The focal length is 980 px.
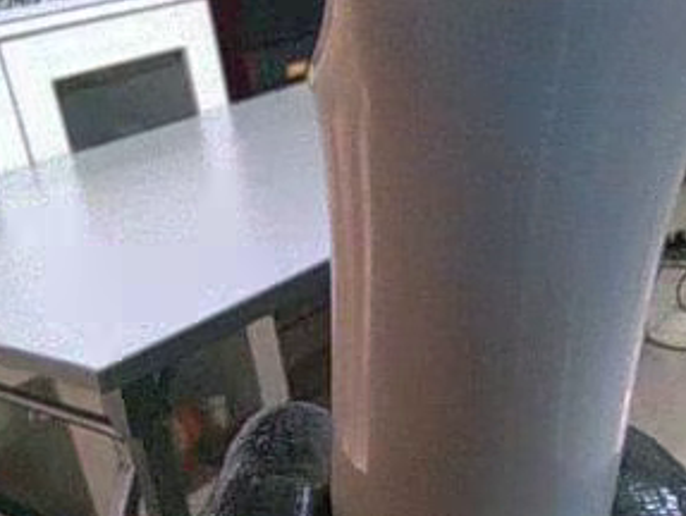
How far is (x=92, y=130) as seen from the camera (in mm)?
1216

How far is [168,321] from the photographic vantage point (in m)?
0.606

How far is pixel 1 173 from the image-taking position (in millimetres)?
1134

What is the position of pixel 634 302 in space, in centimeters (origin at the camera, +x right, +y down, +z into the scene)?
(1.8, 0.3, 5.9)

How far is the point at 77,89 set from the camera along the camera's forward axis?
1.199 meters

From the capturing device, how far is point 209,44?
1339 millimetres

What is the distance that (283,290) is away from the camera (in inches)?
25.64

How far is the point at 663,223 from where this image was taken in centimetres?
5.9

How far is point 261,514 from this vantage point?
0.069 m

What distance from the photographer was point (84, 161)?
1124 mm

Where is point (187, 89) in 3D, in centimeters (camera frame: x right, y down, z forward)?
(-20.4, -22.0, 132.0)

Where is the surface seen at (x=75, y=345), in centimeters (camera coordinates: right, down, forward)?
(-16.2, 5.3, 59.1)
